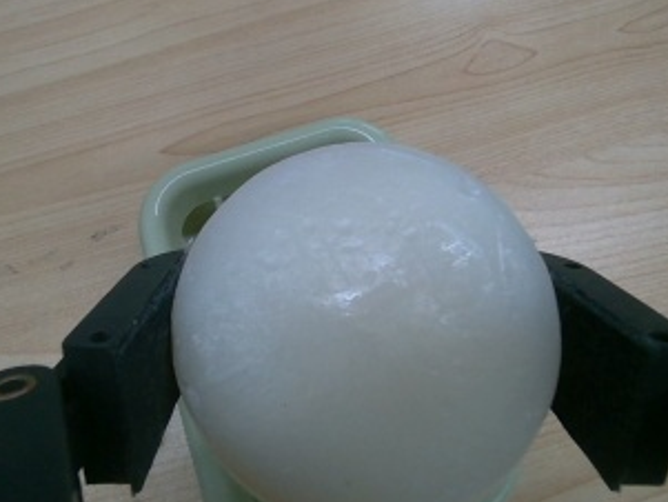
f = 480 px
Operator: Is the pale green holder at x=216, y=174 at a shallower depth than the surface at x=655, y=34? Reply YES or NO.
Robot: YES
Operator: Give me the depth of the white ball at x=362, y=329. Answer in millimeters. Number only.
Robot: 68
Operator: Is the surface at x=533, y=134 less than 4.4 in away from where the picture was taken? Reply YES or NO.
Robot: NO
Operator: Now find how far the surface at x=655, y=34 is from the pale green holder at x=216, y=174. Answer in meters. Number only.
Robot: 0.190
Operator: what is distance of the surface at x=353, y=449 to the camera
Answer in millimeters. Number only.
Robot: 67
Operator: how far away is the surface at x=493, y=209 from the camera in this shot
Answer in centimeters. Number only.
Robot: 7.9
